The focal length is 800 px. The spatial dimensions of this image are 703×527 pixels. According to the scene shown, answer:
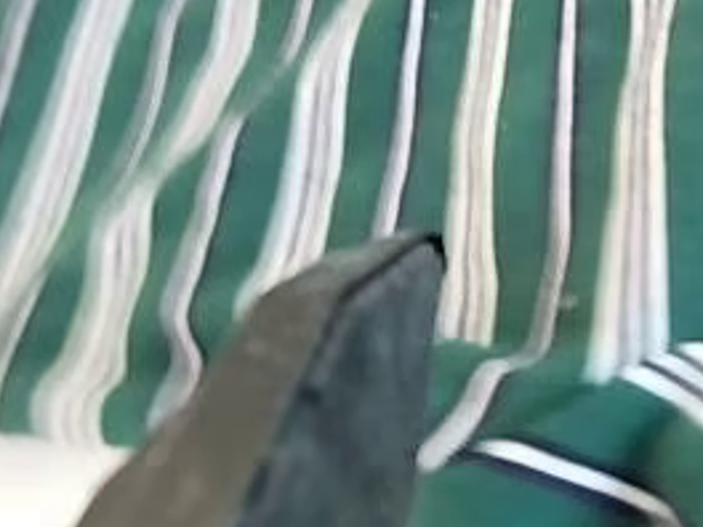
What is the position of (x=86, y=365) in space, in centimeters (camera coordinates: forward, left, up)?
(20.7, 5.9, -2.3)

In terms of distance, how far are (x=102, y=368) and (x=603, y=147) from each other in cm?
12.5

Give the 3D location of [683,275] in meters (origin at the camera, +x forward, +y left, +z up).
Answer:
(0.130, -0.056, -0.002)

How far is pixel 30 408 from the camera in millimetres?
211

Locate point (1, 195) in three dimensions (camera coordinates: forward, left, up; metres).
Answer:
(0.266, 0.099, 0.021)

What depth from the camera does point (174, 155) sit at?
0.230 meters

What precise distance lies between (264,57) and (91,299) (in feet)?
0.253

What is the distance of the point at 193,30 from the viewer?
259 mm

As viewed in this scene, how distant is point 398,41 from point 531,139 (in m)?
0.054

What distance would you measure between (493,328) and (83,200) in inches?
5.44

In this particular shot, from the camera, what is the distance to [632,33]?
162mm

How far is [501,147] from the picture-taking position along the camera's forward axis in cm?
16.9

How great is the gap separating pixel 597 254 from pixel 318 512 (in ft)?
0.297

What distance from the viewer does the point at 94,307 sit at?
21.6 cm

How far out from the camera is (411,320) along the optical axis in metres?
0.089

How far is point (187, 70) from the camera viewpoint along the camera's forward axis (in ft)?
0.818

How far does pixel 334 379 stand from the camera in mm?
71
